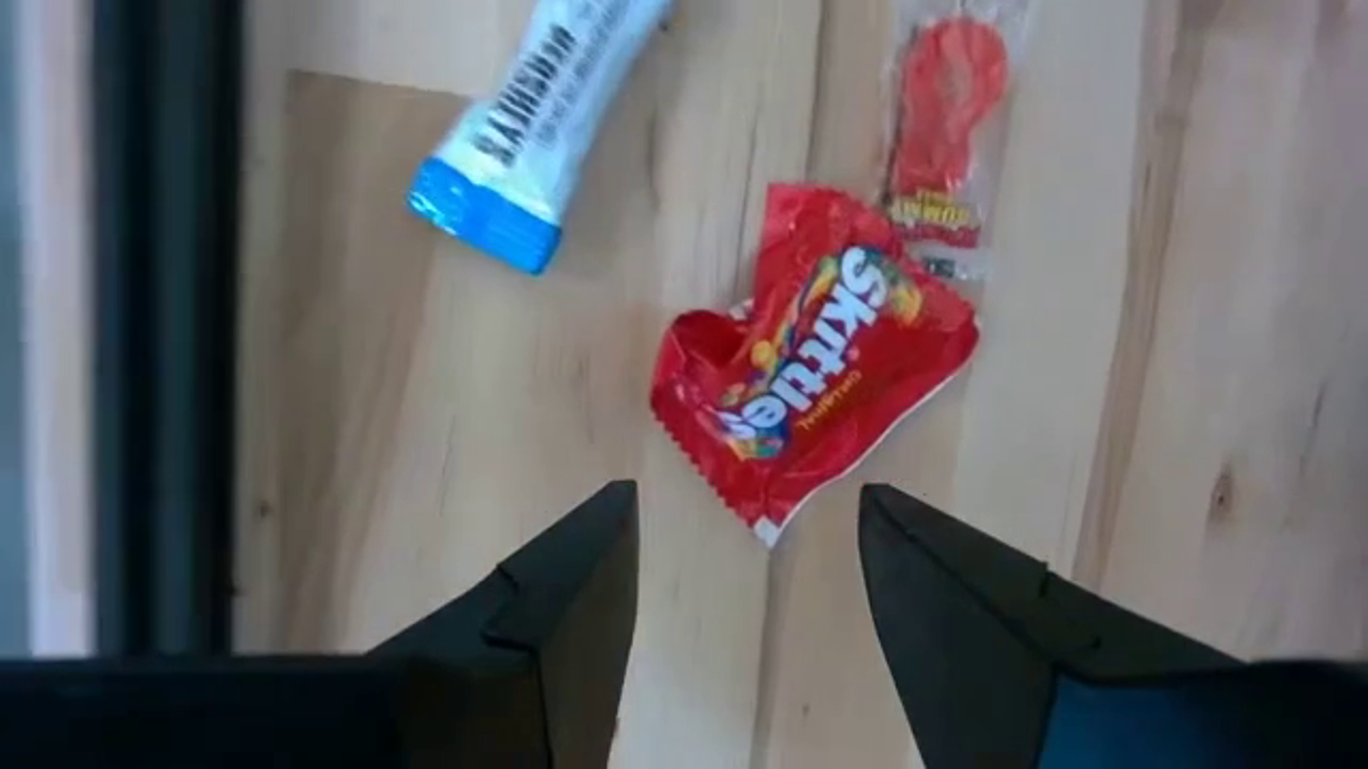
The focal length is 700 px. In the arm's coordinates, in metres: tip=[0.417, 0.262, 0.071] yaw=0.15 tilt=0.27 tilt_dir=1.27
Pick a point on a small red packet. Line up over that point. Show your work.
Small red packet: at (785, 385)
Where the gripper would land: (704, 443)
Gap right in the picture ≈ 0.018 m
Gap up in the picture ≈ 0.014 m
Picture right, in the arm's axes = (cos(yaw), sin(yaw)) = (cos(0.15), sin(0.15)) = (0.989, 0.149)
Picture up, in the arm's axes = (-sin(yaw), cos(yaw)) = (-0.149, 0.989)
Move = gap right * picture right + gap up * picture up = 0.018 * (0.989, 0.149) + 0.014 * (-0.149, 0.989) = (0.016, 0.017) m
Target = tip + move = (0.417, 0.262) + (0.016, 0.017) = (0.433, 0.279) m
Distance to move = sqrt(0.016^2 + 0.017^2) = 0.023 m
Lined up already (within 0.02 m)? 0.023 >= 0.02, so no
